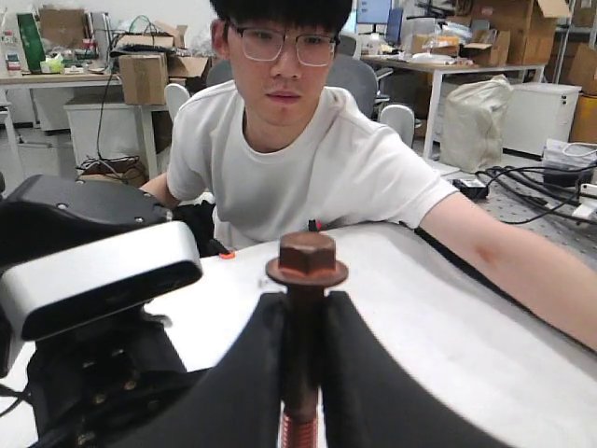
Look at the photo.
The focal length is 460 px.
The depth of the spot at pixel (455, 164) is 3.250 meters.
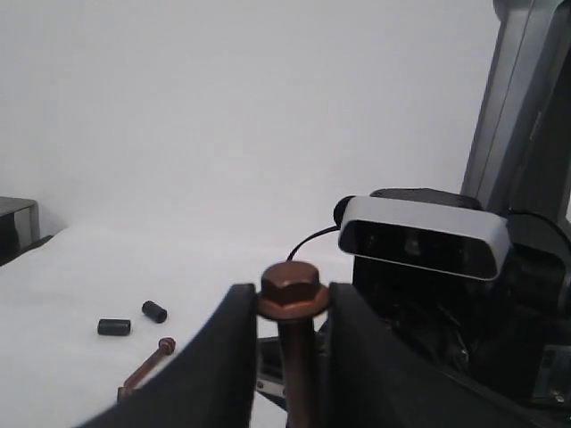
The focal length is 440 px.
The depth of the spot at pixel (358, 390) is 0.078 meters.
